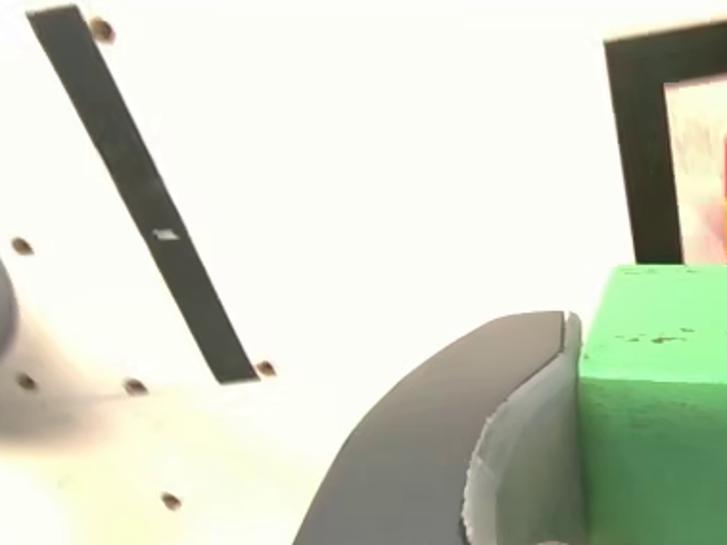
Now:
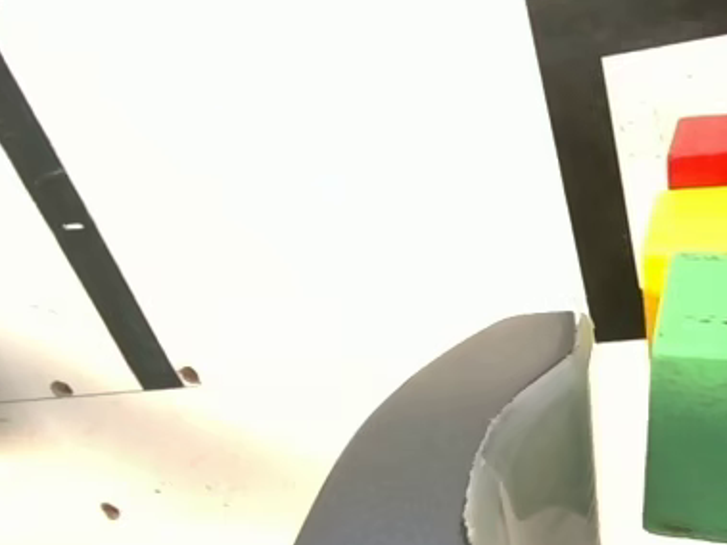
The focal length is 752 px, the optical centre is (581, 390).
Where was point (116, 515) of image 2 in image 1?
[176, 506]
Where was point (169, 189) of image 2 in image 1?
[264, 200]
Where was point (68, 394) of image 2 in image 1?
[141, 391]
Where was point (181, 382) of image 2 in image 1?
[257, 376]
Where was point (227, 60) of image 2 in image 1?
[331, 87]
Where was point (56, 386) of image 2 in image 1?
[130, 384]
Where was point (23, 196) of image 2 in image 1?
[119, 209]
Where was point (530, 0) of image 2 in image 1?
[607, 43]
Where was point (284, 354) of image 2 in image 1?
[360, 346]
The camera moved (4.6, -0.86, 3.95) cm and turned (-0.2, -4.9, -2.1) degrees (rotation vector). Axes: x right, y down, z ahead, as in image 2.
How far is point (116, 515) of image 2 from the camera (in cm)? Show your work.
In image 1: (176, 506)
Lens distortion: small
Corrected for the turn = (176, 506) rotated by (0.2, 4.9, 2.1) degrees = (252, 485)
Disparity in x = 252 - 116 = 136 px
Pixels from centre = 252 - 581 = -329 px
Depth = (focal length · move right - pixels from centre · move ahead) / disparity = (752 · 4.6 - (-329) · 3.95) / 136 = (3459.2 - (-1299.55)) / 136 = 4758.75 / 136 = 35.0 cm
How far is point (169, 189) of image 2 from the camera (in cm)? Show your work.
In image 1: (264, 200)
Lens distortion: small
Corrected for the turn = (264, 200) rotated by (0.2, 4.9, 2.1) degrees = (344, 193)
Disparity in x = 344 - 169 = 175 px
Pixels from centre = 344 - 581 = -237 px
Depth = (focal length · move right - pixels from centre · move ahead) / disparity = (752 · 4.6 - (-237) · 3.95) / 175 = (3459.2 - (-936.15)) / 175 = 4395.35 / 175 = 25.1 cm
